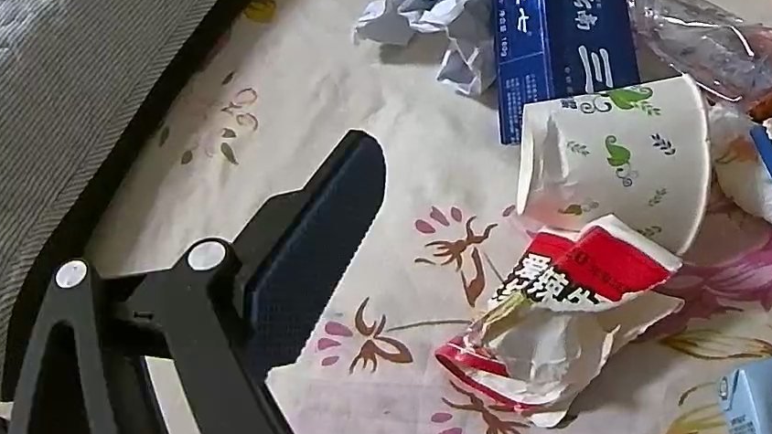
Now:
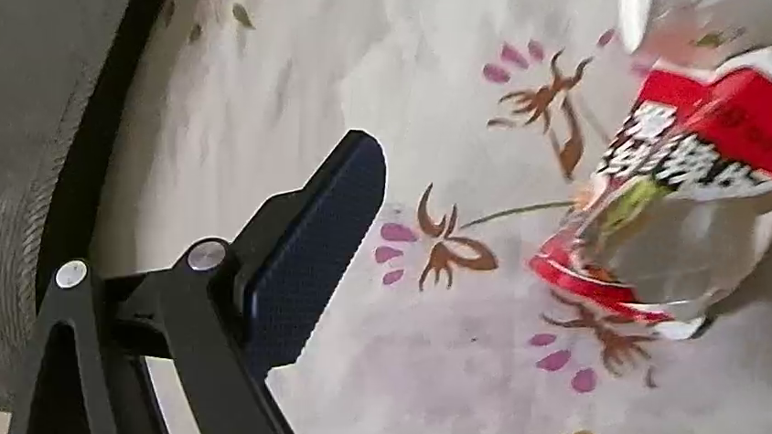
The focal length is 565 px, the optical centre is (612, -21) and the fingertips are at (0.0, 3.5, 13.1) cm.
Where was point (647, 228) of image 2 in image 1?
[518, 325]
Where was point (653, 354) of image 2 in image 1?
out of view
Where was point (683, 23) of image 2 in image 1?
[553, 196]
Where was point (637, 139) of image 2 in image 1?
[522, 277]
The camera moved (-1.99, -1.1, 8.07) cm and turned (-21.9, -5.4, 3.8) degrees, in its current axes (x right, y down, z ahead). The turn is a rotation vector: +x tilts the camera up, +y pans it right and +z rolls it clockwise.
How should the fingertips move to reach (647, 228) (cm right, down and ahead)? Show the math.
Match in image 1: (518, 325)
Lens distortion: too large to triangulate
Estimated depth ≈ 13.8 cm
Right of the camera ≈ 0.9 cm
Down from the camera ≈ 6.5 cm
From the fingertips = (right, down, depth) - fingertips = (0.9, 6.5, 13.8) - (0.0, 3.5, 13.1) = (0.9, 3.0, 0.7) cm
Would closing now pinch that exact spot? no
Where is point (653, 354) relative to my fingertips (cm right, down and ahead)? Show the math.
Match in image 1: out of view, so can't triangulate
Estimated depth ≈ 15.7 cm
Right of the camera ≈ 1.4 cm
Down from the camera ≈ 12.5 cm
From the fingertips = (right, down, depth) - fingertips = (1.4, 12.5, 15.7) - (0.0, 3.5, 13.1) = (1.4, 9.0, 2.6) cm
Would closing now pinch that exact spot? no
